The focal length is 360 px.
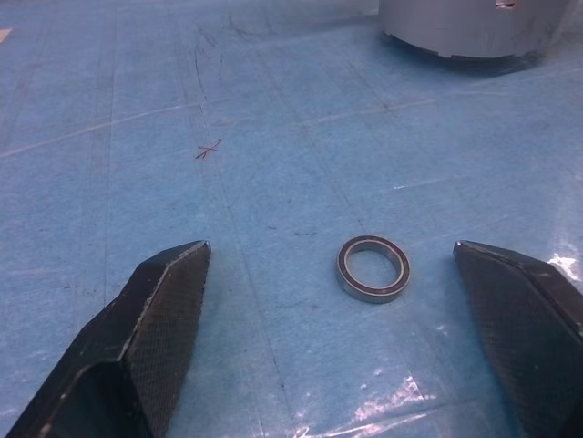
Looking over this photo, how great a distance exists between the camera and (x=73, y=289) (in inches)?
3.95

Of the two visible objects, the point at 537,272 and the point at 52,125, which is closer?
the point at 537,272

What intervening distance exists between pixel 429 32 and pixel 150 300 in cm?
17.5

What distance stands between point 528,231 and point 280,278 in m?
0.077

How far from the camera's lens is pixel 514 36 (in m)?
0.165

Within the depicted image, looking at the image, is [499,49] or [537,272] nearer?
[537,272]

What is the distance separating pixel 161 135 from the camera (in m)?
0.148

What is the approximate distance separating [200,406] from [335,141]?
0.103 meters

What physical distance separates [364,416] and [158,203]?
0.091 metres

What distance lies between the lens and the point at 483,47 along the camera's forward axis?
16.7cm

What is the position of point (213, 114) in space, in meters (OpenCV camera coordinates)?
(-0.036, -0.047, 0.157)

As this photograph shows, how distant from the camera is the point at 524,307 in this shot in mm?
72

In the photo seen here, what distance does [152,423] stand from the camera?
0.067 m

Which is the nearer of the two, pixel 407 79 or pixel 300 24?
pixel 407 79

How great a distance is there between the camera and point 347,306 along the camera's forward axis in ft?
0.317

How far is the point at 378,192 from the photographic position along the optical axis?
12.3cm

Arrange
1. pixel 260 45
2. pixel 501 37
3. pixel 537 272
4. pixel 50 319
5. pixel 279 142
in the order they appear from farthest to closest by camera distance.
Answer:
1. pixel 260 45
2. pixel 501 37
3. pixel 279 142
4. pixel 50 319
5. pixel 537 272

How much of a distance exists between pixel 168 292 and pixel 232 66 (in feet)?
0.484

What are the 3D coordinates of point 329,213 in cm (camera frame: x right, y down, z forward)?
(1.1, -0.3, 11.7)

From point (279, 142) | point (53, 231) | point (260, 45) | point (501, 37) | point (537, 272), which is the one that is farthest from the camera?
point (260, 45)

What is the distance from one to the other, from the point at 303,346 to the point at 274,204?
4.9cm

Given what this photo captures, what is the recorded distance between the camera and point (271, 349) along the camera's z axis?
0.089 meters

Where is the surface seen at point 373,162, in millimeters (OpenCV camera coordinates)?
(29, -22, 133)
